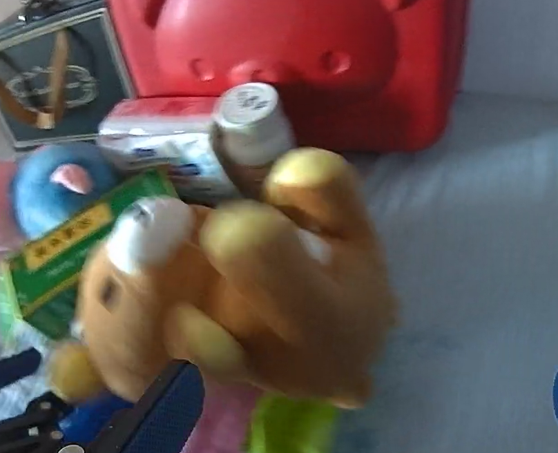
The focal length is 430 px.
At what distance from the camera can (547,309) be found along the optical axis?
0.253 metres

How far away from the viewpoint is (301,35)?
29.3cm

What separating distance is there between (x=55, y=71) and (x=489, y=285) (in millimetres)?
495

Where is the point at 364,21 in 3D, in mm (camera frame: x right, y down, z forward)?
(54, -146, 274)

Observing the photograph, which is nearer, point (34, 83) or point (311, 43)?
point (311, 43)

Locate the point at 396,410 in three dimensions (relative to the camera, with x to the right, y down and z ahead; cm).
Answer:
(6.9, 11.5, 24.1)

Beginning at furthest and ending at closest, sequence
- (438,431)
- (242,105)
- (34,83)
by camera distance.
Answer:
(34,83), (242,105), (438,431)

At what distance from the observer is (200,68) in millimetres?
340

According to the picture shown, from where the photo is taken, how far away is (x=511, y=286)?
273 millimetres

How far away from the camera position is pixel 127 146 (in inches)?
13.87

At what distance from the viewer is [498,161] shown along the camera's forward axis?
0.352 metres

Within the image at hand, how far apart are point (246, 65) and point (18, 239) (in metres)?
0.266

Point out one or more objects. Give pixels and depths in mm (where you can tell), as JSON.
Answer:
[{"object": "bear", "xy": [250, 279]}, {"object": "red bear-faced case", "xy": [291, 23], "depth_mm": 288}, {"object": "dark tin", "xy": [50, 79], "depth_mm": 438}, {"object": "white bottle", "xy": [250, 127], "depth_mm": 303}]

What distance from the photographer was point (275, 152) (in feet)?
1.072

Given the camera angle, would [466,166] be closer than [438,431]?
No

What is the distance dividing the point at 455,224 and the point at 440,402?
14.7cm

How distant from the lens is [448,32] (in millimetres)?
268

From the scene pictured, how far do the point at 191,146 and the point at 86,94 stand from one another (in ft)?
0.720
